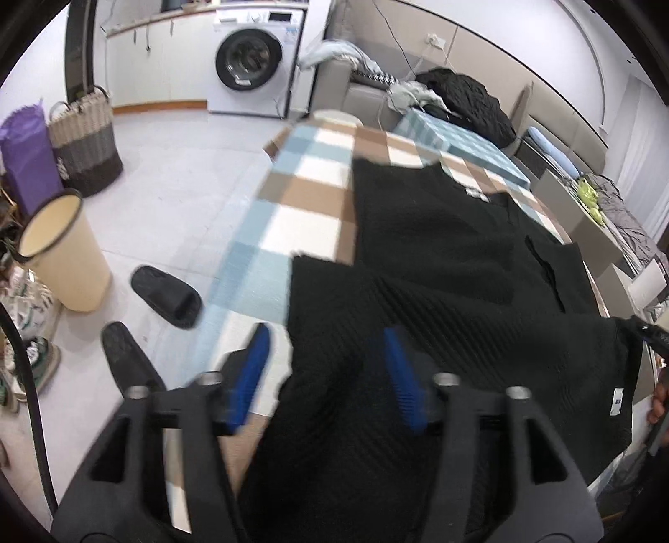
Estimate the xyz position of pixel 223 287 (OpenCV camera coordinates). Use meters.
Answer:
(-0.075, 0.017, 0.173)

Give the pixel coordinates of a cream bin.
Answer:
(62,255)

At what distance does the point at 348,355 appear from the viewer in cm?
14.0

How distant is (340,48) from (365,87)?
1.090 feet

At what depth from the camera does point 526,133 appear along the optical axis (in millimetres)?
2067

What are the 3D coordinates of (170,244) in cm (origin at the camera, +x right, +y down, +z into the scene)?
(-54.9, -6.6, 78.1)

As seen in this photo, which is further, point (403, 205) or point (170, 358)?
point (170, 358)

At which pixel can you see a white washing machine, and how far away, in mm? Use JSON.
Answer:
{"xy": [254, 58], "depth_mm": 1319}

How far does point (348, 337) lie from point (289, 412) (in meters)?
0.056

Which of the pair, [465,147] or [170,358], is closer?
[170,358]

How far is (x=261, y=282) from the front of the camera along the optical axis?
18.2 cm

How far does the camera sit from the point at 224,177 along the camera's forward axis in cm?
109.0

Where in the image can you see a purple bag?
(27, 158)

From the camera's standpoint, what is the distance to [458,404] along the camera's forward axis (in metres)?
0.062

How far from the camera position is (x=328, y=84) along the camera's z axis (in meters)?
1.298

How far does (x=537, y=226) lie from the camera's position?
1.143ft

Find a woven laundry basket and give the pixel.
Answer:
[85,141]

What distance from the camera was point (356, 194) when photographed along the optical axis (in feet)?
0.857

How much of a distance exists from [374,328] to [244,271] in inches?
3.98

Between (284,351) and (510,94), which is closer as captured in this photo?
(284,351)

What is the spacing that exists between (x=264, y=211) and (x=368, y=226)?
96 millimetres
